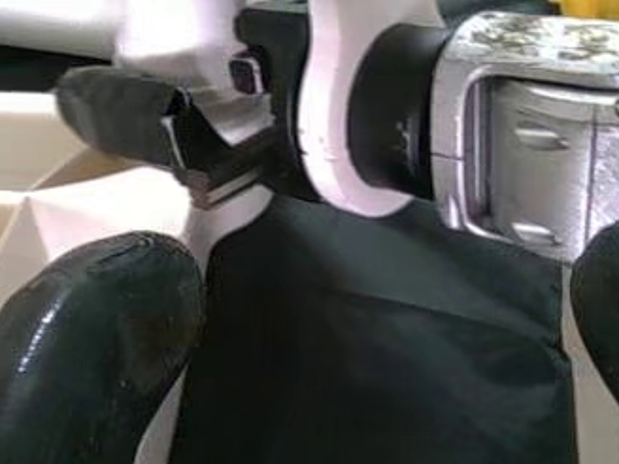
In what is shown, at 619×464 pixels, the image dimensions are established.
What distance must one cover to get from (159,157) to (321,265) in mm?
116

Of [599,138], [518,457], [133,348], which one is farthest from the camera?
[518,457]

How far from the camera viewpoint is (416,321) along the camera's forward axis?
29.0 cm

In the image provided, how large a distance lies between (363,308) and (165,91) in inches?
5.08

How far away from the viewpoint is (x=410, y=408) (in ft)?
0.858

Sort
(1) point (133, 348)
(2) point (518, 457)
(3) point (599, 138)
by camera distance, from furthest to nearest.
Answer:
(2) point (518, 457) > (3) point (599, 138) > (1) point (133, 348)

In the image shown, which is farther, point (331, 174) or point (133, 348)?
point (331, 174)

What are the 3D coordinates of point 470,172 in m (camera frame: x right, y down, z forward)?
(0.038, -0.014, 0.182)

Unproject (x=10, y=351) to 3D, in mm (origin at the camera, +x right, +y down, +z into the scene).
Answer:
(-27, 11, 68)

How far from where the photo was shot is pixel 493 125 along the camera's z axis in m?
0.177

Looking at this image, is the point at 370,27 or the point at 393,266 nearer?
the point at 370,27

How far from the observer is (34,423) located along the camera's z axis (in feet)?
0.207

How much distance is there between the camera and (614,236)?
99mm

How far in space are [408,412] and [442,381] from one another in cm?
1.8

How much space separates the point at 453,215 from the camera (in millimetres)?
190

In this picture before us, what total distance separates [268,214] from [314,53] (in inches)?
5.77

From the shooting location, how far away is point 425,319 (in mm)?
290

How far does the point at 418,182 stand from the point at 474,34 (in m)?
0.039

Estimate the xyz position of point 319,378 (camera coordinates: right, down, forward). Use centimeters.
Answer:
(0.4, 5.1, 27.0)

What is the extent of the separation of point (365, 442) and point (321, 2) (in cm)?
14.3

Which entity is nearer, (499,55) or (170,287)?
(170,287)

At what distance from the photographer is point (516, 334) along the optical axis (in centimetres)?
28.5

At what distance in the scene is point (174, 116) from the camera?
19.9 centimetres
